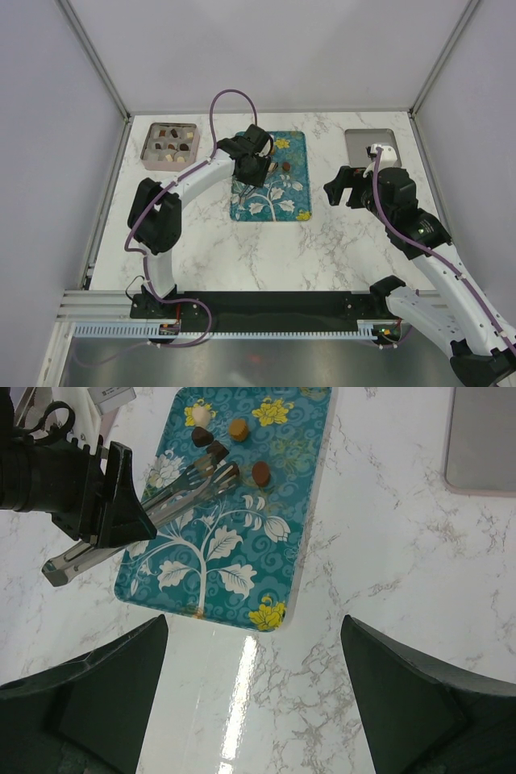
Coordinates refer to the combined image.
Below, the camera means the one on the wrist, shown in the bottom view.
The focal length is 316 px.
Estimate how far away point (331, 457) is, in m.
0.431
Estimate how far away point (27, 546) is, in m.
0.576
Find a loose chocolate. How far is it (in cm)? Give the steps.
Pixel: (259, 472)
Endpoints: (261, 461), (261, 487)
Size in the image = 487 - 461 = 26 px
Physical size ~ 3.7 cm
Distance from the camera = focal length * physical size / size in the image = 316 * 3.7 / 26 = 45.0 cm
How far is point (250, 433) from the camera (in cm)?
47.7
